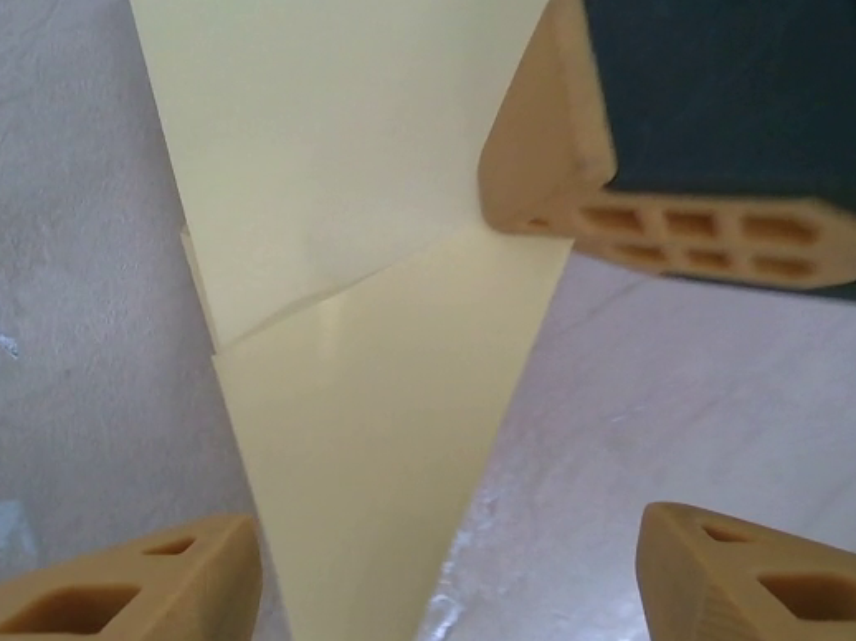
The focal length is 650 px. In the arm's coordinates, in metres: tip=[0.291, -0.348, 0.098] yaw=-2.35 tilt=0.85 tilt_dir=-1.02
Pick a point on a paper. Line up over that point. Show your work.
Paper: pixel (369, 398)
Going straight down, the gripper lands at: (396, 537)
Offset right in the picture ~ -0.007 m
Offset up in the picture ~ 0.025 m
Picture right, in the arm's axes = (cos(yaw), sin(yaw)) = (cos(-2.35), sin(-2.35)) = (-0.703, -0.711)
Picture up, in the arm's axes = (-sin(yaw), cos(yaw)) = (0.711, -0.703)
Move = offset right * picture right + offset up * picture up = -0.007 * (-0.703, -0.711) + 0.025 * (0.711, -0.703) = (0.023, -0.013) m
Goal = tip + move = (0.291, -0.348) + (0.023, -0.013) = (0.314, -0.361) m
Length of the move = sqrt(0.023**2 + (-0.013)**2) = 0.026 m
Lined up before the move (within 0.02 m)? 0.026 >= 0.02, so no
